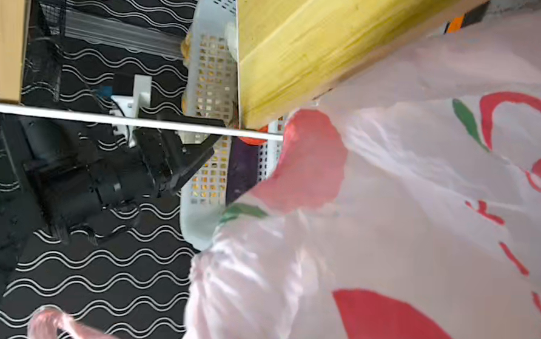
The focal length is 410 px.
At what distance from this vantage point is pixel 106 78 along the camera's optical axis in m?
0.83

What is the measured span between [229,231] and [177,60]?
0.86 m

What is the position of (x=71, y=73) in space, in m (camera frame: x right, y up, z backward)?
(-0.387, 0.176, -0.790)

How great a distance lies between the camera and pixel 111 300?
2.497 feet

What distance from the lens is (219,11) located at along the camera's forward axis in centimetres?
62.7

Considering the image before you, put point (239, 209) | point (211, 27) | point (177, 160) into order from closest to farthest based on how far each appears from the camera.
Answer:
point (239, 209), point (177, 160), point (211, 27)

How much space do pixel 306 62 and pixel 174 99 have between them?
0.67 m

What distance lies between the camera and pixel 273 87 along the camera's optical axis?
0.30 m

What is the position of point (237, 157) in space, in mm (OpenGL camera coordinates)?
(-49, 19, -605)

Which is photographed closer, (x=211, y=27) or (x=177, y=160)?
(x=177, y=160)

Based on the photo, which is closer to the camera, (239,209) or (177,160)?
(239,209)

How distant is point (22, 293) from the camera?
690 millimetres

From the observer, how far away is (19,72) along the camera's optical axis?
0.22 m

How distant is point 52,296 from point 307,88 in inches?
25.54

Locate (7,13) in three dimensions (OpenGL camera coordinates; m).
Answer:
(-0.109, 0.061, -0.167)

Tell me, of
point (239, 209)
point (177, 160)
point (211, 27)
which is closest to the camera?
point (239, 209)

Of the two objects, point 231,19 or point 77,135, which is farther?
point 231,19

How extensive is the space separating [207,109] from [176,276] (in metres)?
0.36

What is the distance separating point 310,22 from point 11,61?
0.17m

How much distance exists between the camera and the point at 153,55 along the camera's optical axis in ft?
2.90

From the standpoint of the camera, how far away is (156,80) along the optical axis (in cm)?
87.6

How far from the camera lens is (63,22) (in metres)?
0.72

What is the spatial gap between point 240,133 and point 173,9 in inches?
21.56
